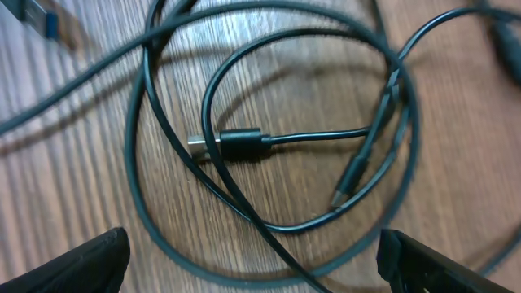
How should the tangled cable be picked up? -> Grip it gently by a connector housing and lift slowly so that the loops don't pull tight.
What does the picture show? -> Dark cables with connectors lie looped and tangled on a brown wood-look surface, with dark gripper fingertips at the bottom corners.
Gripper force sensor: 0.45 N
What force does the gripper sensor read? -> The gripper force sensor reads 0.45 N.
Give me the fingertip distance to the small plug seen at (240,146). I need it in centimetres. A rough figure will do. -> ~4 cm.
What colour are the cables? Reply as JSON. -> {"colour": "black"}
